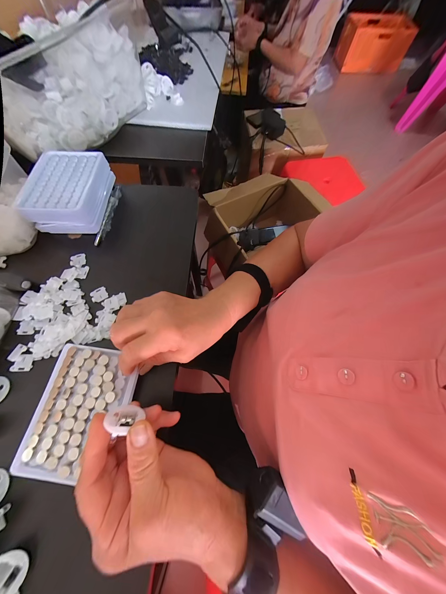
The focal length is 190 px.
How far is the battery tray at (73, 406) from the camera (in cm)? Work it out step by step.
Endpoints: (108, 349), (49, 482)
Physical span ≈ 16.4 cm
Span in pixels = sqrt((108 - 49)^2 + (482 - 349)^2) = 145 px
Distance from the camera = focal length * physical span / span in pixels = 190 * 16.4 / 145 = 21.5 cm
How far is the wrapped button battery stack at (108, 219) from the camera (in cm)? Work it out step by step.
Endpoints: (119, 185), (98, 246)
Physical span ≈ 11.2 cm
Span in pixels = sqrt((119 - 98)^2 + (246 - 185)^2) = 65 px
Distance from the camera = focal length * physical span / span in pixels = 190 * 11.2 / 65 = 32.7 cm
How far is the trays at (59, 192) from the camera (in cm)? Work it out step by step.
Endpoints: (18, 192), (111, 192)
Physical span ≈ 15.3 cm
Span in pixels = 111 - 18 = 93 px
Distance from the camera = focal length * physical span / span in pixels = 190 * 15.3 / 93 = 31.3 cm
